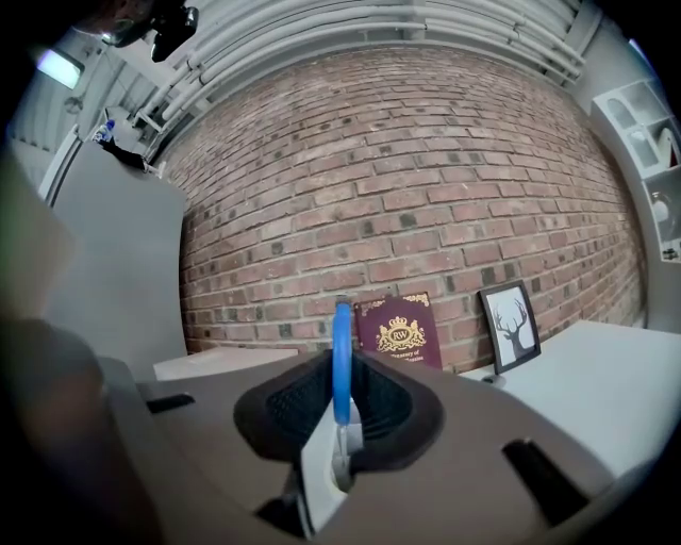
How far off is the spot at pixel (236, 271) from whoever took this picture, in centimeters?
Roughly 47.4 centimeters from the viewpoint.
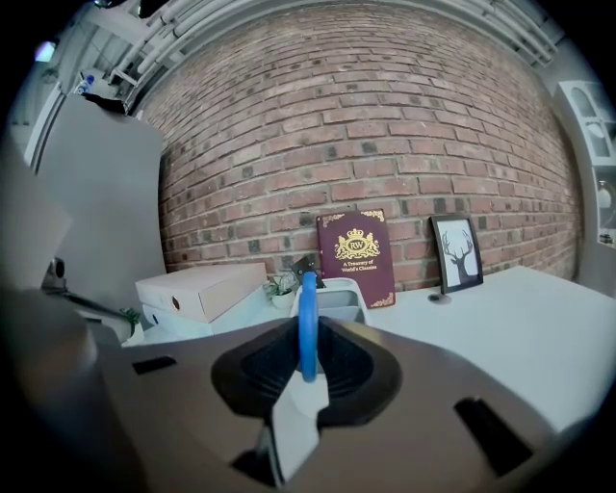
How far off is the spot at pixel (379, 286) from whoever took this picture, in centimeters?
Roughly 29.6 centimeters from the viewpoint.
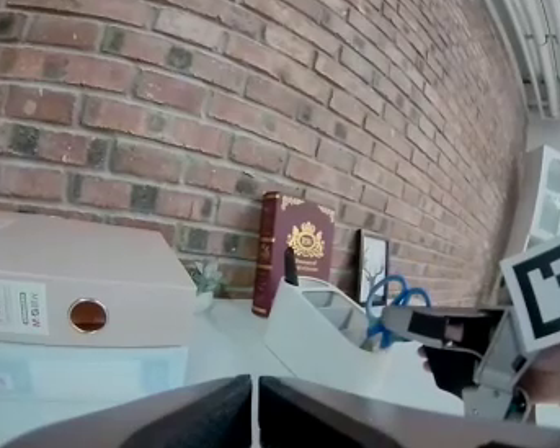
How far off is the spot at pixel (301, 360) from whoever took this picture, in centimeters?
Roughly 28.4 centimeters from the viewpoint.
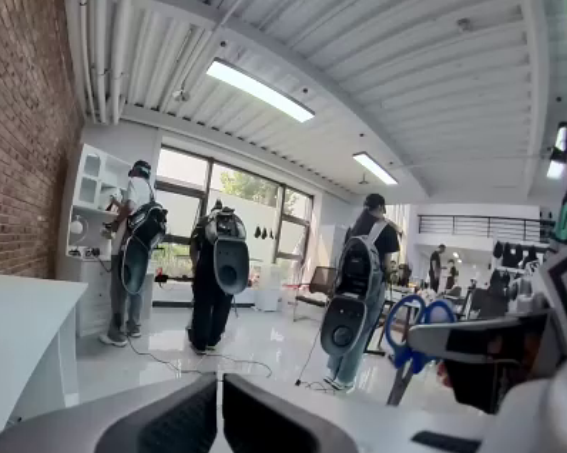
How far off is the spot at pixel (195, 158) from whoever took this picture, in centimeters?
Roughly 347.2 centimeters from the viewpoint.
